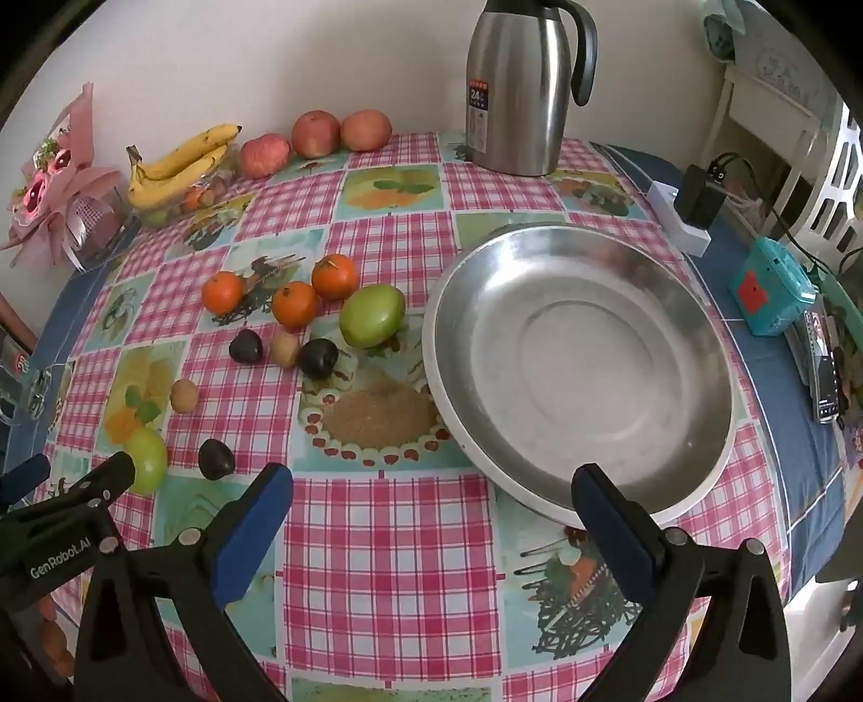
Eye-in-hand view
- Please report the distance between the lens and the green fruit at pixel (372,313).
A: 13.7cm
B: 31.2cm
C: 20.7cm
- C
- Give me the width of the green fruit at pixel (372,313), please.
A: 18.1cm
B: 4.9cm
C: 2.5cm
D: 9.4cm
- B
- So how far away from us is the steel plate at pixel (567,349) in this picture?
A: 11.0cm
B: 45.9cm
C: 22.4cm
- C
